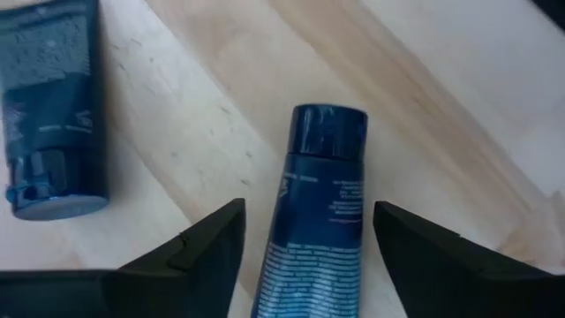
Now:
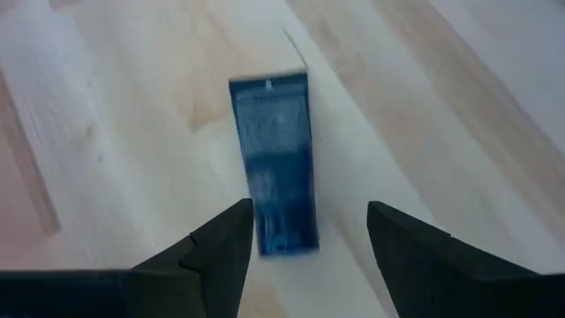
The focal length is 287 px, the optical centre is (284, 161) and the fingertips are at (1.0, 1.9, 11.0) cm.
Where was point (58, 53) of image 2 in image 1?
out of view
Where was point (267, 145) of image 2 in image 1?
[27, 76]
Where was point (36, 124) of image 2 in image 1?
out of view
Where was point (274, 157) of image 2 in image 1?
[34, 89]
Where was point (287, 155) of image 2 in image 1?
[53, 84]
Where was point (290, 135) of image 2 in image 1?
[60, 61]
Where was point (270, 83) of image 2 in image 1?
[45, 8]
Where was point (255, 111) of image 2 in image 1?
[18, 40]
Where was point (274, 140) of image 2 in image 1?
[38, 69]
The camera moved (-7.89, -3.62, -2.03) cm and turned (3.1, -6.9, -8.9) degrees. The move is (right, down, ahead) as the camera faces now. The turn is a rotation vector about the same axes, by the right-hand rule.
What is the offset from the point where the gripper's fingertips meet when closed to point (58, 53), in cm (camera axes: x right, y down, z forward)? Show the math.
Match in image 1: out of view, so can't triangulate
Estimated depth ≈ 20.6 cm
Right of the camera ≈ -16.5 cm
Down from the camera ≈ -7.9 cm
Offset = (right, down, depth) - fingertips = (-16.5, -7.9, 20.6) - (1.0, 1.9, 11.0) = (-17.5, -9.8, 9.6) cm
Would the fingertips close on that exact spot? no
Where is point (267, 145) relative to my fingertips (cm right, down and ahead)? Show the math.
Match in image 1: (27, 76)
Lens distortion: small
With the camera's turn undone = (27, 76) rotated by (-3.1, 6.9, 8.9) degrees = (100, 67)
Parallax in x = 100 - 267 = -167 px
Pixels from centre = 100 - 284 = -184 px
Depth = (focal length × move right - pixels from centre × move ahead) / parallax = (287 × (-7.89) - (-184) × (-2.03)) / (-167) = (-2264.43 - 373.52) / (-167) = -2637.95 / (-167) = 15.8 cm
Right of the camera = (x - centre x) × depth / focal length = (267 - 284) × 15.8 / 287 = -0.9 cm
Down from the camera = (y - centre y) × depth / focal length = (145 - 161) × 15.8 / 287 = -0.9 cm
Offset = (right, down, depth) - fingertips = (-0.9, -0.9, 15.8) - (1.0, 1.9, 11.0) = (-1.9, -2.8, 4.8) cm
Would the fingertips close on that exact spot? no
